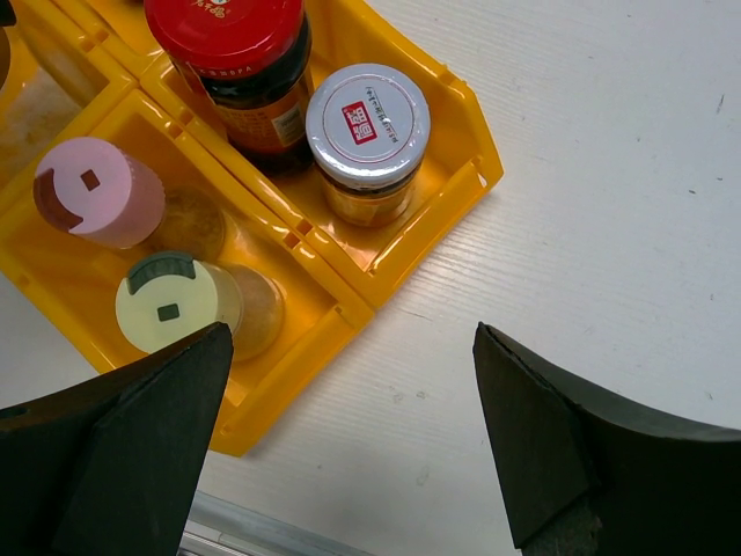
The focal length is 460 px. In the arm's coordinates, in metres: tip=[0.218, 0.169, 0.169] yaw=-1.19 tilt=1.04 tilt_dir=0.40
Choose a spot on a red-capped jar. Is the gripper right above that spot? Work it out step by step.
Red-capped jar: at (232, 35)
Where the gripper would land: (368, 344)
Gap right in the image ~ -0.051 m
Gap up in the image ~ 0.122 m
Image right, in the arm's axes = (cos(yaw), sin(yaw)) = (cos(-1.19), sin(-1.19)) = (0.372, -0.928)
Image up, in the arm's axes = (-sin(yaw), cos(yaw)) = (0.928, 0.372)
Move = gap right * image right + gap up * image up = -0.051 * (0.372, -0.928) + 0.122 * (0.928, 0.372) = (0.094, 0.093) m
New position = tip + move = (0.218, 0.169) + (0.094, 0.093) = (0.312, 0.262) m
Length of the move = sqrt(0.094**2 + 0.093**2) = 0.132 m
Lined up (within 0.02 m)? 0.132 >= 0.02, so no
